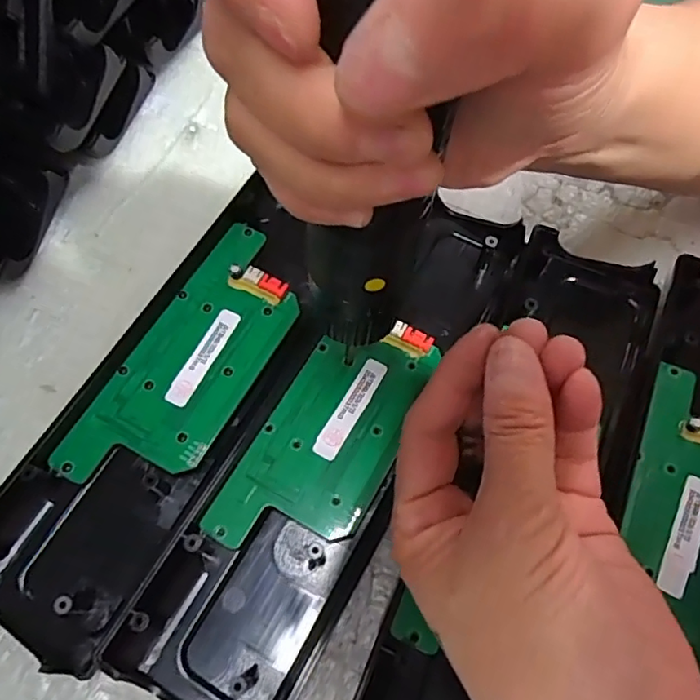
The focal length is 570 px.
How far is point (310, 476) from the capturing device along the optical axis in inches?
9.21

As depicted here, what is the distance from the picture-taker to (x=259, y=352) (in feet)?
0.84

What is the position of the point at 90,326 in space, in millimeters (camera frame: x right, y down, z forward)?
(-123, -11, 271)

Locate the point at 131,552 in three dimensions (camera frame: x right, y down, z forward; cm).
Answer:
(-8.7, 8.1, 22.7)

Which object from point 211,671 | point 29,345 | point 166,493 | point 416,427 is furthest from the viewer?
point 29,345

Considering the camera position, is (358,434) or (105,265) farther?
(105,265)

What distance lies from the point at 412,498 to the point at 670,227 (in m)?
0.22

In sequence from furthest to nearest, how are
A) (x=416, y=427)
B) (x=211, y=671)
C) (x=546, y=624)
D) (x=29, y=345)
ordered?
1. (x=29, y=345)
2. (x=211, y=671)
3. (x=416, y=427)
4. (x=546, y=624)

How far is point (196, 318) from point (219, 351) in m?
0.02

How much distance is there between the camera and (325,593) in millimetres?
224

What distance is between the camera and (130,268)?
0.923ft

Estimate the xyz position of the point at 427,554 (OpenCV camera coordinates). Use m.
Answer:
(0.023, 0.061, 0.169)

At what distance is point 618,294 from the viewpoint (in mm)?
279

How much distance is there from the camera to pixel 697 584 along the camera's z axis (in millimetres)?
221

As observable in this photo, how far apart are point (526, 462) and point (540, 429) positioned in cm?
1.1

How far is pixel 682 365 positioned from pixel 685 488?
0.185ft

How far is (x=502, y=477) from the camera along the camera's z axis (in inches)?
6.02

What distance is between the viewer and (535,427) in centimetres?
15.8

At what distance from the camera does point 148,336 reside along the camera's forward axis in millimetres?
260

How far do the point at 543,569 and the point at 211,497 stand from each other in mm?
137

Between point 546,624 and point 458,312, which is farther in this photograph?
point 458,312

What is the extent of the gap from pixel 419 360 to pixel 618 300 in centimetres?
10.6
